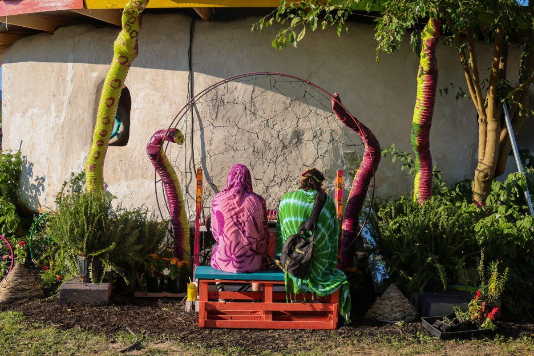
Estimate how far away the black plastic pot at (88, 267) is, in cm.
548.0
